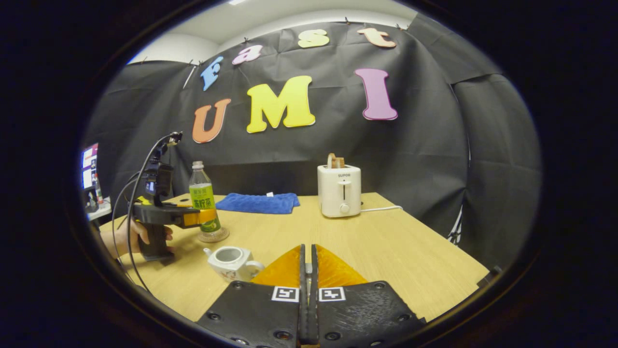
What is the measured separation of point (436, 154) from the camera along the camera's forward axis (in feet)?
1.830

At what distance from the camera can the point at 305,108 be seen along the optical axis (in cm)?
67.5

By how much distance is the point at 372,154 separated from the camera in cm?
66.7

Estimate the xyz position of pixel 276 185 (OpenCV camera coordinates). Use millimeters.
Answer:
(-160, -20, 805)

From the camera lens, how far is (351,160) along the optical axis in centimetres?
69.7

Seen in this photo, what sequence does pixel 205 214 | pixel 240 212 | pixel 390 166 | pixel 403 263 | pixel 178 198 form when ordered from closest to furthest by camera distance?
pixel 403 263, pixel 205 214, pixel 240 212, pixel 390 166, pixel 178 198

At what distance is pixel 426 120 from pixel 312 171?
0.641 meters

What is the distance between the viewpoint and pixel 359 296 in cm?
6.0

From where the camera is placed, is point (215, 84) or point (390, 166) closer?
point (390, 166)

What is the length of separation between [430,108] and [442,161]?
0.298 meters

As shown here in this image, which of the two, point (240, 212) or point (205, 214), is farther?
point (240, 212)

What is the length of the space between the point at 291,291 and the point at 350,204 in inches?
17.06

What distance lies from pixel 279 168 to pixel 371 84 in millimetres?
660

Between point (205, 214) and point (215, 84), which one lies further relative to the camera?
point (215, 84)

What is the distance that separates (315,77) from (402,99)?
448 mm

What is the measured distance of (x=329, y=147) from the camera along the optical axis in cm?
69.7

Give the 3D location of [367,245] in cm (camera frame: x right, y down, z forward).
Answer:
(12.9, 13.8, 30.6)

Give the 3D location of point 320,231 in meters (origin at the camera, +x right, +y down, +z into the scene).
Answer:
(0.035, 0.126, 0.406)

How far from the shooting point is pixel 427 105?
1.643ft

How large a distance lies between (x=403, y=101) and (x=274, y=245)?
0.832 m

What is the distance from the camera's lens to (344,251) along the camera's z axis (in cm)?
29.9

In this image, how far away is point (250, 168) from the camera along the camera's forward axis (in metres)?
0.804

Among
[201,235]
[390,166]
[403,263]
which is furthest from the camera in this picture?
[390,166]
